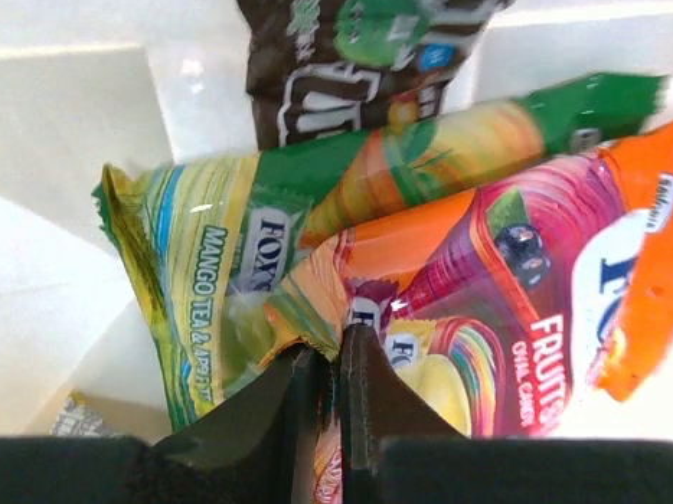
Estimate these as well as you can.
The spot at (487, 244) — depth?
177 millimeters.
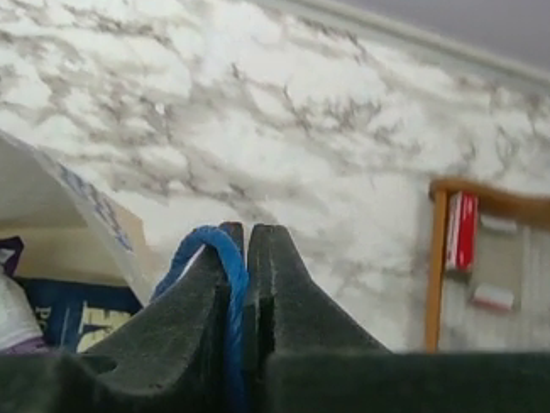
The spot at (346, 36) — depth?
661 millimeters.
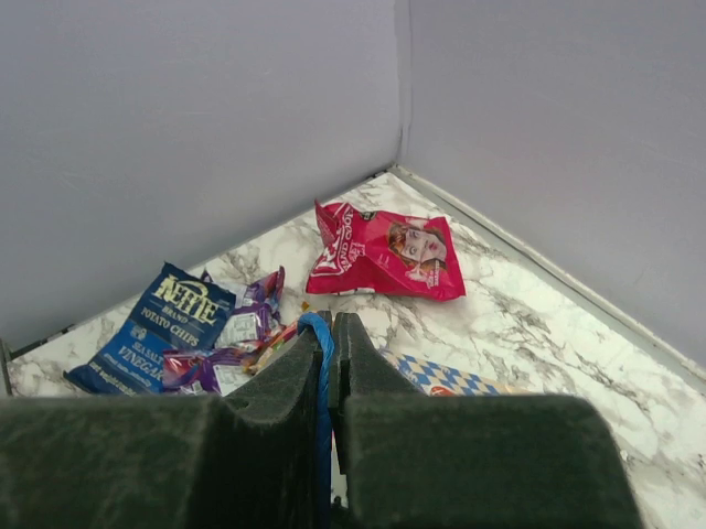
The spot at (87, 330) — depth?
637 millimeters.
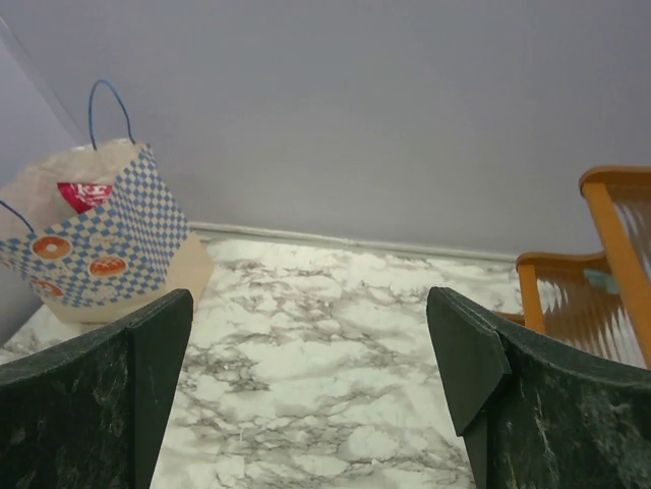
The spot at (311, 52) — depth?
618 millimeters.
